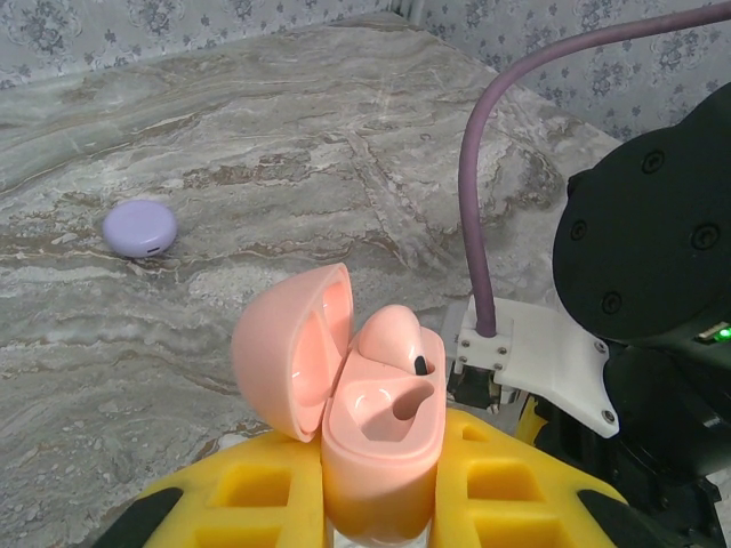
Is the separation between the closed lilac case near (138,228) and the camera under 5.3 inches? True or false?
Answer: false
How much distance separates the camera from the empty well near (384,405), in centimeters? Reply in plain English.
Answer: The depth of the empty well near (384,405) is 8 centimeters.
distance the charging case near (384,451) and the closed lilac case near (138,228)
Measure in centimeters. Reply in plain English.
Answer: The estimated distance from the closed lilac case near (138,228) to the charging case near (384,451) is 31 centimeters.
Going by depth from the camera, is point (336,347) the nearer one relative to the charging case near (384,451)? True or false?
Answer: false
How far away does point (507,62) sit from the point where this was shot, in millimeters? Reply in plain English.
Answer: From the lens, point (507,62) is about 710 millimeters away.
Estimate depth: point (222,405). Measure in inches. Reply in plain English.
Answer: The estimated depth of point (222,405) from the camera is 11 inches.
